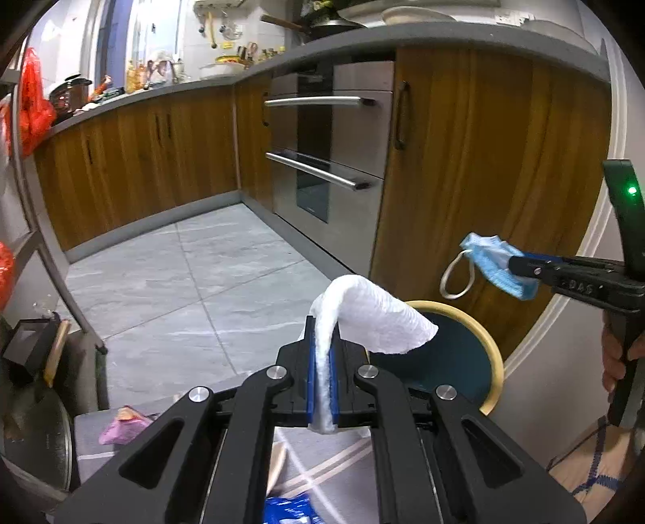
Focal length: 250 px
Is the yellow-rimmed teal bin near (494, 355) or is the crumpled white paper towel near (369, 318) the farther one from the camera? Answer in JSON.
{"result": "yellow-rimmed teal bin"}
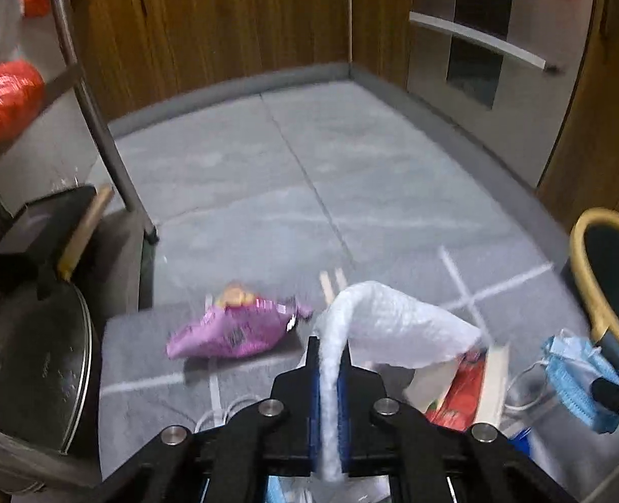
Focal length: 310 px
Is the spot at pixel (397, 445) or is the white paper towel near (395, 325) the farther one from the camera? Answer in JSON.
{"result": "white paper towel near (395, 325)"}
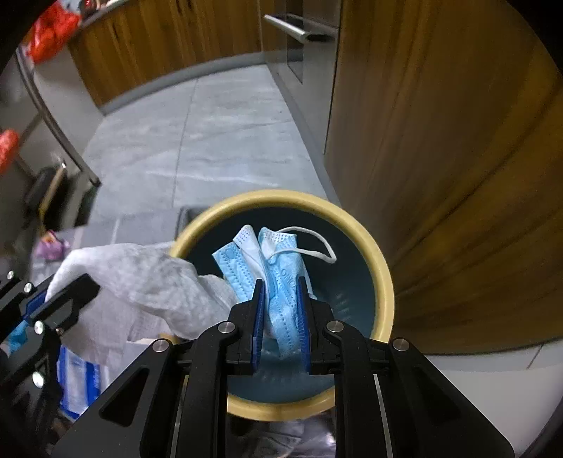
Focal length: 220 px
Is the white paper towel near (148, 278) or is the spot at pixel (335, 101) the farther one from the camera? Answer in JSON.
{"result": "spot at pixel (335, 101)"}
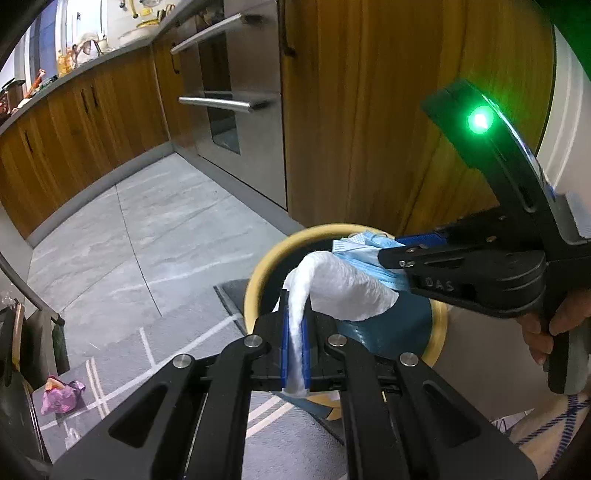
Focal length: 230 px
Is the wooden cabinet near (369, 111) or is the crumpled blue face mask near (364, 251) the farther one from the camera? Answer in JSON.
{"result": "wooden cabinet"}
